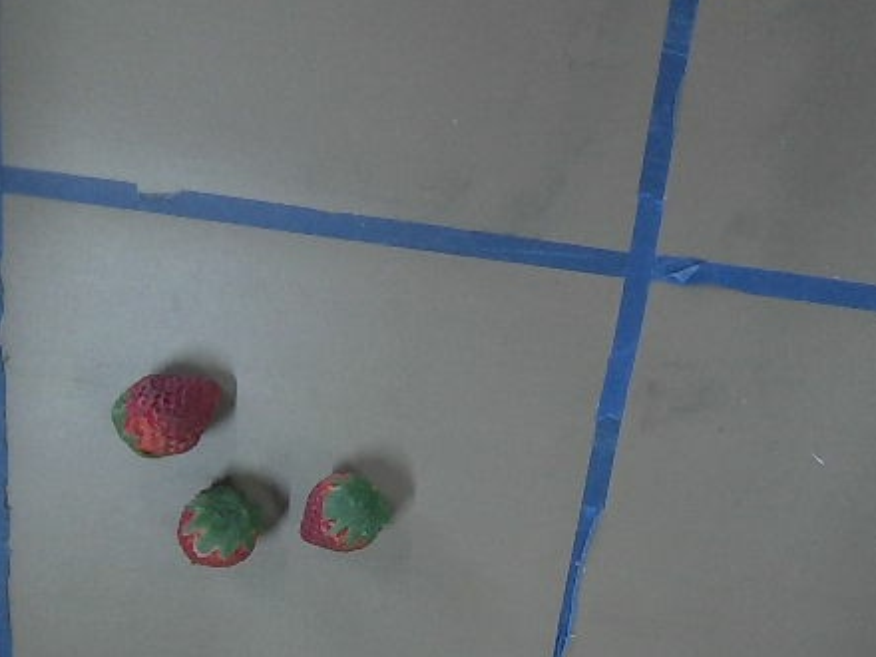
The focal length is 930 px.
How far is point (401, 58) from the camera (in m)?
0.326
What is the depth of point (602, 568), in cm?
39.2
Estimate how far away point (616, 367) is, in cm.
36.3
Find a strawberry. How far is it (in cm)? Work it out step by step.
Pixel: (345, 510)
Endpoints: (313, 543), (371, 485)
Size in pixels = √((371 - 313)² + (543 - 485)²) = 82 px
Real size ≈ 3.1 cm
Depth = focal length · real size / size in pixels = 930 · 3.1 / 82 = 35.2 cm
